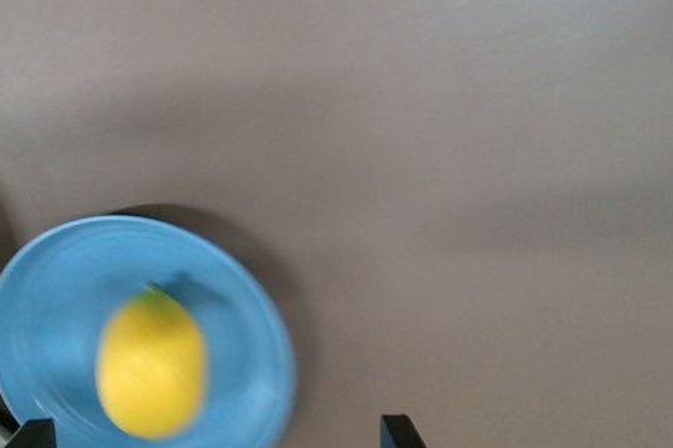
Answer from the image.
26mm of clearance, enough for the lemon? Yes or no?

no

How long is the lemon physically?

approx. 91mm

